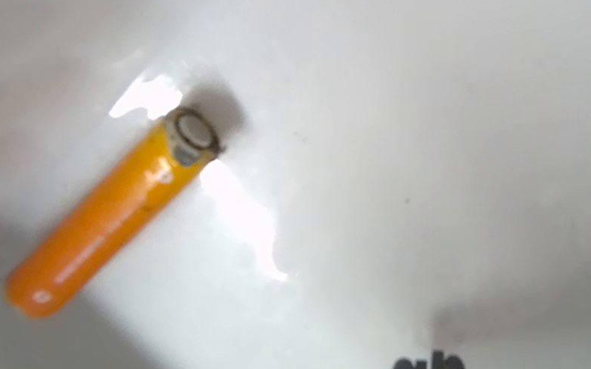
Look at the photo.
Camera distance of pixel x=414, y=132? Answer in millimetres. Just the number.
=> 85
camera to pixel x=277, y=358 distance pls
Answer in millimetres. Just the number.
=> 112
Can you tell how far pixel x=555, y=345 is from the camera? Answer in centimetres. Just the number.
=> 10.0
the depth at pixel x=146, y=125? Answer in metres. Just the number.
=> 0.095
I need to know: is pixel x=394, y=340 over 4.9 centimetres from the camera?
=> Yes
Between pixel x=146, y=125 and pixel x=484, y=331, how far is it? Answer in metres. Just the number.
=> 0.073
